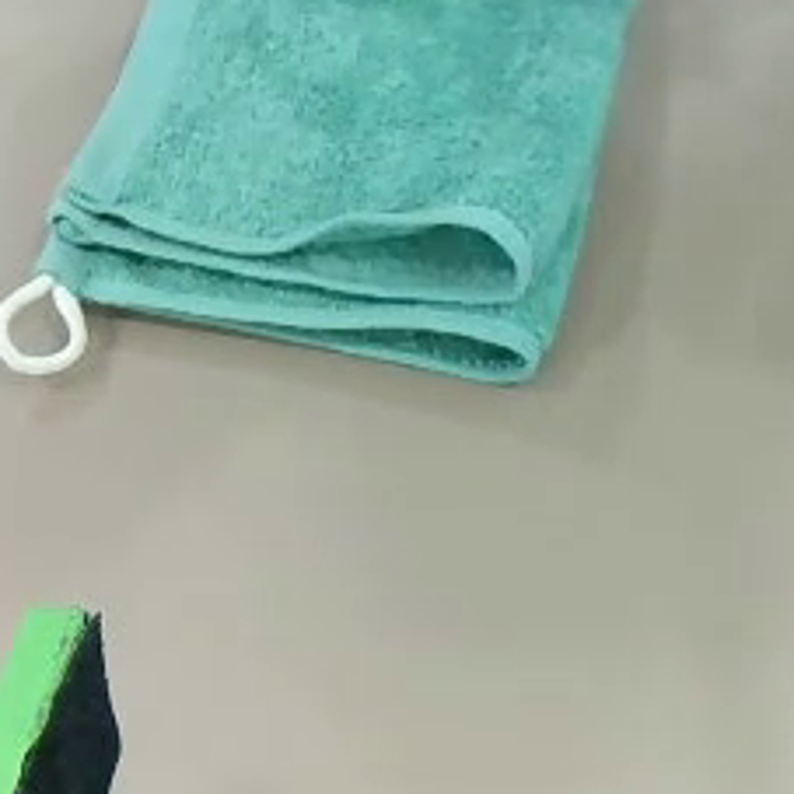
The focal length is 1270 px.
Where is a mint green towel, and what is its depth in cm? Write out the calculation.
Pixel: (334, 162)
Endpoints: (120, 85), (589, 185)
Apparent size = √((589 - 120)² + (185 - 85)²) = 480 px
Actual size ≈ 17.0 cm
Distance = focal length × actual size / apparent size = 1270 × 17.0 / 480 = 45.0 cm
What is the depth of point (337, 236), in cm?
39.4
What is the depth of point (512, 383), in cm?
38.1
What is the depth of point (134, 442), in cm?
36.4
